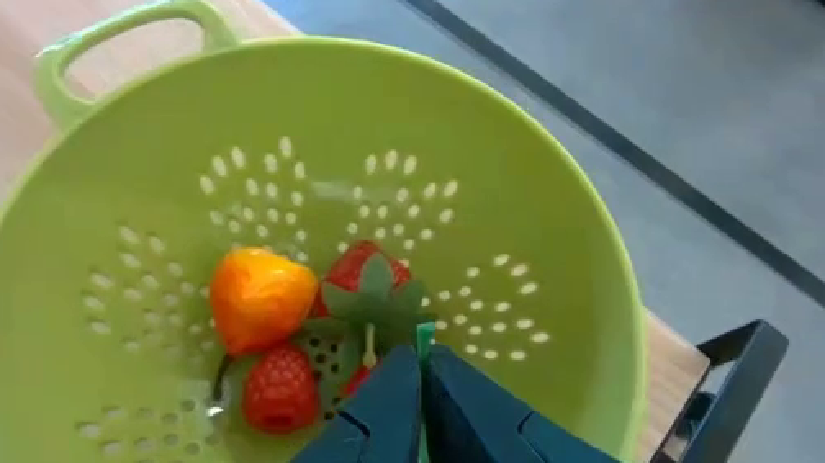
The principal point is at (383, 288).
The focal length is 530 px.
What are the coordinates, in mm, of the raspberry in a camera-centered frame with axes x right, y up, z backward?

(-28, -30, -153)

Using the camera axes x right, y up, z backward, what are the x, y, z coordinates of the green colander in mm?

(48, 9, -153)

